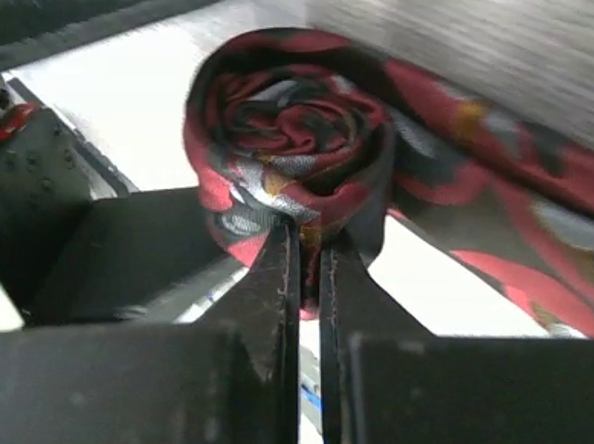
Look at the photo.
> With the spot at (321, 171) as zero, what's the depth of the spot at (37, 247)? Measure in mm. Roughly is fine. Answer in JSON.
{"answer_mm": 51}
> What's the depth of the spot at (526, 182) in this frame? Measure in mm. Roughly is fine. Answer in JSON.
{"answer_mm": 118}
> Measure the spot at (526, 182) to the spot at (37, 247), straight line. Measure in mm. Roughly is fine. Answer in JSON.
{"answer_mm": 137}
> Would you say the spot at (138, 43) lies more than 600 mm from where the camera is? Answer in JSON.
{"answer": false}
